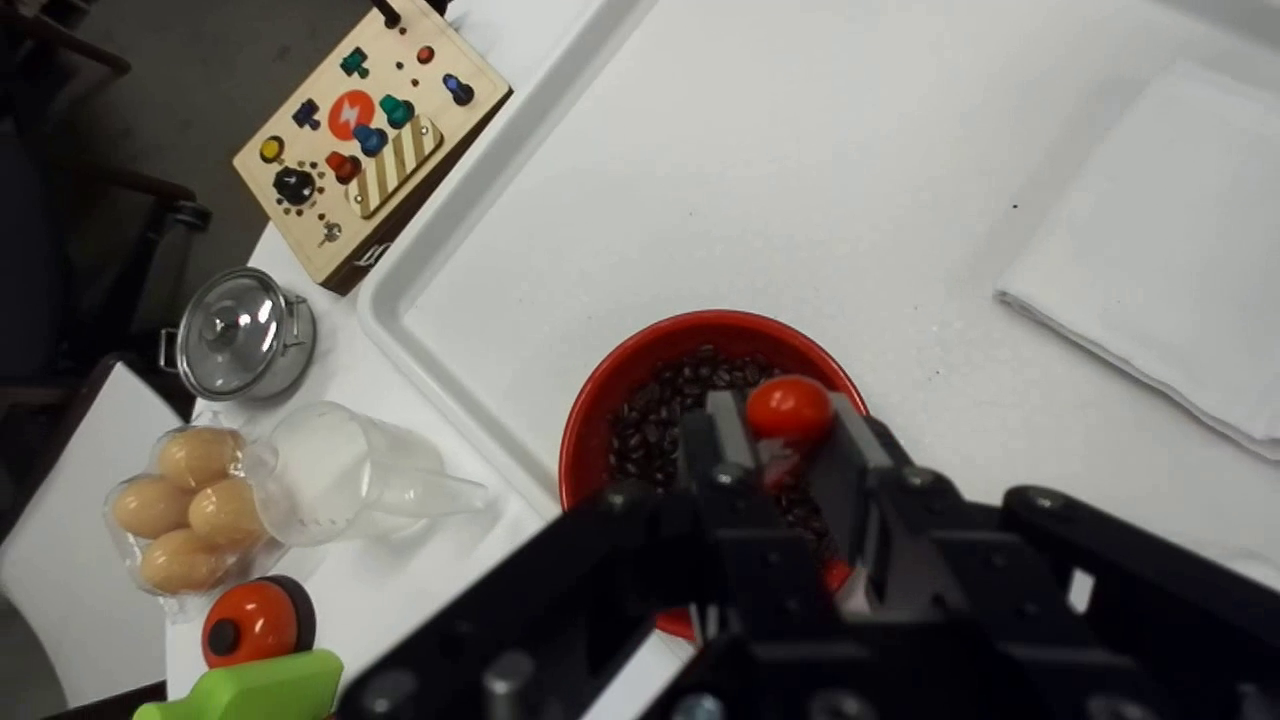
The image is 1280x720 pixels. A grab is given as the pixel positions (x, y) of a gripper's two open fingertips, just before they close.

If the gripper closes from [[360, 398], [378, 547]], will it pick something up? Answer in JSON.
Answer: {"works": true}

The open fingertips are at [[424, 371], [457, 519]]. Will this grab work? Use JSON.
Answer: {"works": false, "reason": "slips"}

